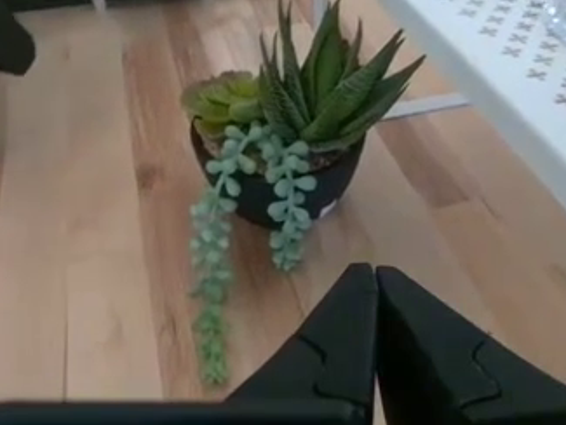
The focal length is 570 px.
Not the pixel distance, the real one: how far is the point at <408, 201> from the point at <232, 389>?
164 mm
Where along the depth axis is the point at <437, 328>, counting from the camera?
77 mm
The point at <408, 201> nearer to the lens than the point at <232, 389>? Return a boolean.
false
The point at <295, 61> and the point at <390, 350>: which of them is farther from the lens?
the point at <295, 61>
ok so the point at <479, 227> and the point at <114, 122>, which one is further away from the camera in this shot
the point at <114, 122>
